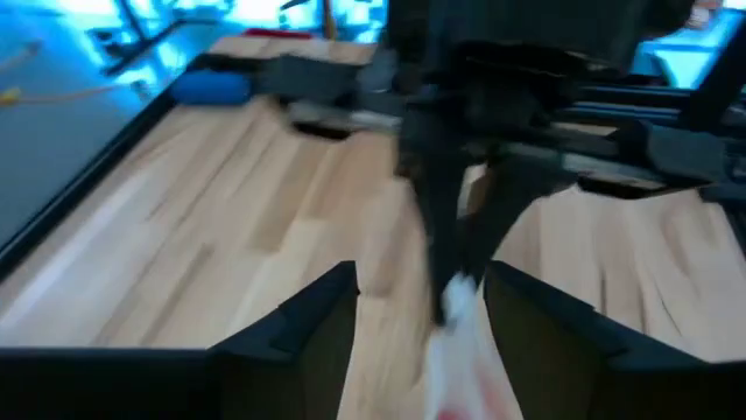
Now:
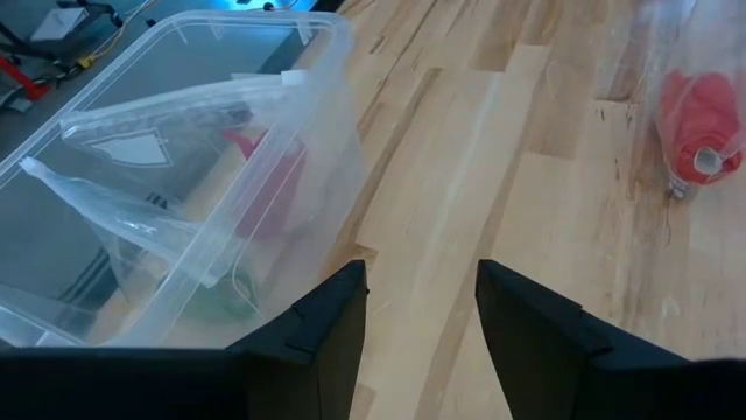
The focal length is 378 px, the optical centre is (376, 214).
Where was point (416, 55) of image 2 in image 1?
[193, 226]
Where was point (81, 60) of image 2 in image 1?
out of view
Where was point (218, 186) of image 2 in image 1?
out of view
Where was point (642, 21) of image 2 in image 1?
hidden
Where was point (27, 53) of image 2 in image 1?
out of view
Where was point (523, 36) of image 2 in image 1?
[304, 207]
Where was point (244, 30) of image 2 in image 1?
out of view
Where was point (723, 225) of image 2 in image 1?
out of view
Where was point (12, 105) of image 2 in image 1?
out of view
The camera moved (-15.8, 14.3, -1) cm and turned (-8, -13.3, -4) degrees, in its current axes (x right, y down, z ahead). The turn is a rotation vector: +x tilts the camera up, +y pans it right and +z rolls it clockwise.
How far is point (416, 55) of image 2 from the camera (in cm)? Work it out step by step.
Same point in image 1: (193, 226)
Lens distortion: small
With the camera's turn undone = (193, 226) rotated by (8, 13.3, 4) degrees = (293, 165)
Disparity in x = 293 - 416 = -123 px
Pixels from centre = 293 - 376 = -83 px
Depth = (focal length · move right - pixels from centre · move ahead) / disparity = (378 · (-15.8) - (-83) · (-1)) / (-123) = (-5972.4 - 83) / (-123) = -6055.4 / (-123) = 49.2 cm
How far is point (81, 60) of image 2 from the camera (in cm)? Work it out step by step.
Same point in image 1: out of view, so can't triangulate
Depth by eye ≈ 236.8 cm
